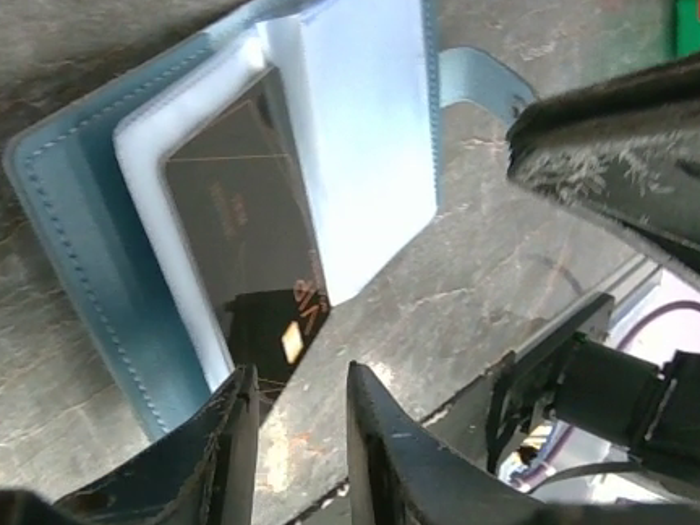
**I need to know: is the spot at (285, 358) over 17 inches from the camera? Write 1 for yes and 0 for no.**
0

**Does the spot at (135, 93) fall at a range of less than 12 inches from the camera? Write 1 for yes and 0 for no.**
1

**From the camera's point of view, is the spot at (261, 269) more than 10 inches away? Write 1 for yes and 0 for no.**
0

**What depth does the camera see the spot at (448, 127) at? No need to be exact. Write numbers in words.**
ten inches

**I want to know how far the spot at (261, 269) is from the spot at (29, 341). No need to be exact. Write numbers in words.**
two inches

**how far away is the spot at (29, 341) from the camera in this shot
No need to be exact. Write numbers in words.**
six inches

